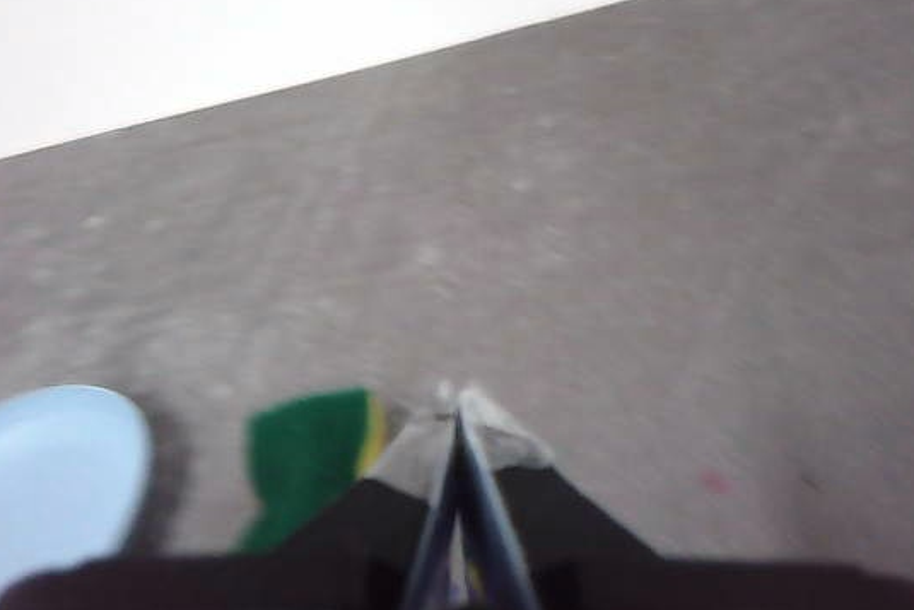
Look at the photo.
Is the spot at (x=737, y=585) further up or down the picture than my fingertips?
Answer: down
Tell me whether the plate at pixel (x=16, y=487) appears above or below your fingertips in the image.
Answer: below
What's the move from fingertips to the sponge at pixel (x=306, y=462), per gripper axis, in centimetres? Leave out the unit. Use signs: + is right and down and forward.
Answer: -7.1, +14.6, +18.6
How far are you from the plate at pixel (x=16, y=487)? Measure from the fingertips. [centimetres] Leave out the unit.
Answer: 42.6
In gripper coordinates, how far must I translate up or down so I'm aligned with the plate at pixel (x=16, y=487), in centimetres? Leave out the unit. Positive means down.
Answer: +21.7
